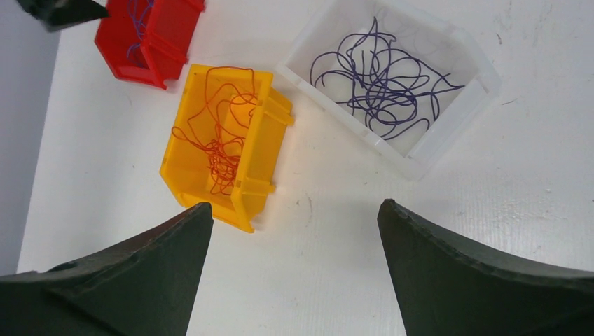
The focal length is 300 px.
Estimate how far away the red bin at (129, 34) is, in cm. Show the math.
Actual size ~ 13.5 cm
Edge pixels: (99, 26), (188, 45)
Size in pixels = sqrt((188 - 99)**2 + (45 - 26)**2) = 91 px
Depth = focal length * actual size / size in pixels = 300 * 13.5 / 91 = 44.5 cm
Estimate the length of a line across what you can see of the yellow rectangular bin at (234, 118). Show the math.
Actual size ~ 13.0 cm
Edge pixels: (174, 127), (276, 157)
Size in pixels = sqrt((276 - 174)**2 + (157 - 127)**2) = 106 px
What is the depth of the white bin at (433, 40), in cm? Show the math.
Actual size ~ 11.9 cm
Edge pixels: (347, 126), (436, 18)
Size in pixels = sqrt((436 - 347)**2 + (126 - 18)**2) = 140 px
Depth = focal length * actual size / size in pixels = 300 * 11.9 / 140 = 25.5 cm
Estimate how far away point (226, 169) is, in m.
0.41
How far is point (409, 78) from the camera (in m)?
0.33
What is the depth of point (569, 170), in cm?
26.6
